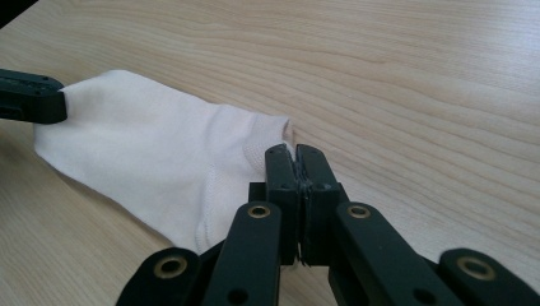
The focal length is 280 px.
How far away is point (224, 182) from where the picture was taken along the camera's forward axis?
11.4 centimetres

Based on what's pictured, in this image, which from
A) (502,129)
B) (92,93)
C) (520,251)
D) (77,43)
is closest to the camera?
(520,251)

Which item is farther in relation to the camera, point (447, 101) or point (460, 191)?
point (447, 101)

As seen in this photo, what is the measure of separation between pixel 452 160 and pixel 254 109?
116 millimetres

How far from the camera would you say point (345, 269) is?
0.07m

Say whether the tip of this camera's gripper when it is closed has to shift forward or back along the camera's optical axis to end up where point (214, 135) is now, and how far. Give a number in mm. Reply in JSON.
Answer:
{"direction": "forward", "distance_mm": 35}

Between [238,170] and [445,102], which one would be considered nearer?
[238,170]

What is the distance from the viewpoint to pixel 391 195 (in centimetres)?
13.4

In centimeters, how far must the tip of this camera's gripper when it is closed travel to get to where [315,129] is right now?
5.9

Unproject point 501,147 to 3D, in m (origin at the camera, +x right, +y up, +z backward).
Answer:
(0.113, 0.003, -0.133)

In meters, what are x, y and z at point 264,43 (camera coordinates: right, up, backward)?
(-0.004, 0.085, -0.216)

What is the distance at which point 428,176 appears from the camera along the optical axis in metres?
0.14

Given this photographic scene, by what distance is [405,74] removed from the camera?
16.9 centimetres

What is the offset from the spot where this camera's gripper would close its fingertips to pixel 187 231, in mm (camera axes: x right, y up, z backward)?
(-45, -28, -10)

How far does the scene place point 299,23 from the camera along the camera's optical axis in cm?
21.9

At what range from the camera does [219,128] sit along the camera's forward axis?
152mm

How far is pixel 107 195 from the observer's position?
6.48 inches

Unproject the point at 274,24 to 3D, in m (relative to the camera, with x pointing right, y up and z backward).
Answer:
(0.004, 0.104, -0.226)

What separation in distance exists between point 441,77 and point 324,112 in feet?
0.23

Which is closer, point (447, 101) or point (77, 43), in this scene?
point (447, 101)

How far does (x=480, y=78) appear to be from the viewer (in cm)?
15.5

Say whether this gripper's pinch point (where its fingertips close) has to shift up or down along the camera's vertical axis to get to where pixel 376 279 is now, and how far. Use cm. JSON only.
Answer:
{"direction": "down", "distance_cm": 1.6}

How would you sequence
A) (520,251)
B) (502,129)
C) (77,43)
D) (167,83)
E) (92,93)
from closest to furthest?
1. (520,251)
2. (502,129)
3. (92,93)
4. (167,83)
5. (77,43)

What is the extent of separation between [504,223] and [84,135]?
23.3cm

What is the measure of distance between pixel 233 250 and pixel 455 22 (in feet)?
0.68

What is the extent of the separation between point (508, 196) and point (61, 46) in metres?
0.40

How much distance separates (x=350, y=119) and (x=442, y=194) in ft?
0.20
